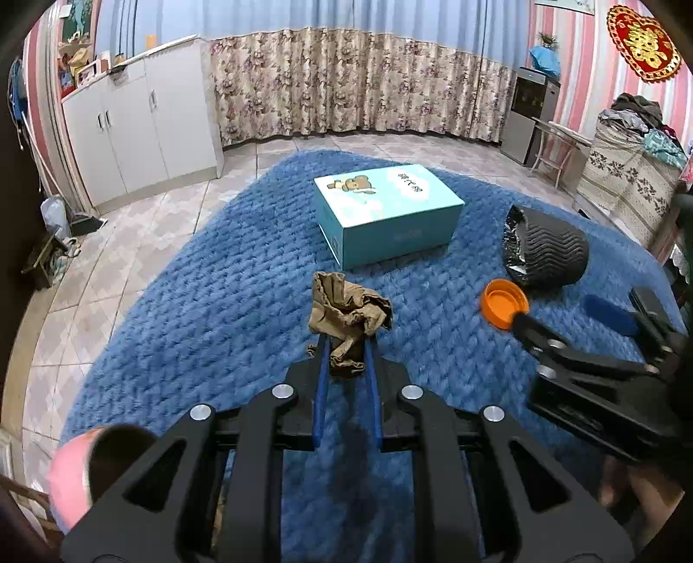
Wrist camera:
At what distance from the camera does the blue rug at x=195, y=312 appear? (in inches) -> 6.9 in, roughly.
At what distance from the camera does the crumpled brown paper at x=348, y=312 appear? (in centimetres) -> 11.9 cm.
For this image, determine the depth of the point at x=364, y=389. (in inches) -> Its depth is about 5.8 in.
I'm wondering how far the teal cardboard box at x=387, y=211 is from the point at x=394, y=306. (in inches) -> The distance is about 2.7 in.
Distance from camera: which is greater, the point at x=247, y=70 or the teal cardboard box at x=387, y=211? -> The point at x=247, y=70.
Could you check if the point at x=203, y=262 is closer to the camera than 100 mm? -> no
